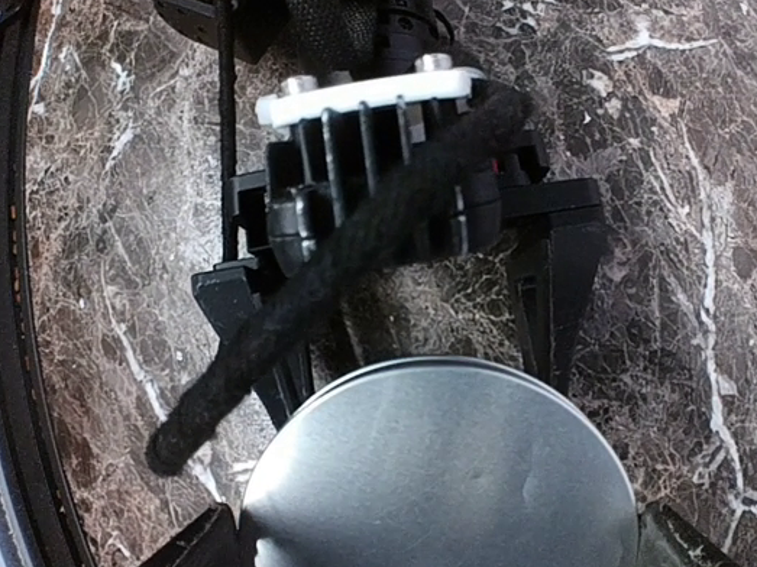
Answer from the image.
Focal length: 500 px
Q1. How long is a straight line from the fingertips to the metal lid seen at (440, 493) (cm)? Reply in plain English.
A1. Straight-line range from the fingertips to the metal lid seen at (440, 493): 1.2 centimeters.

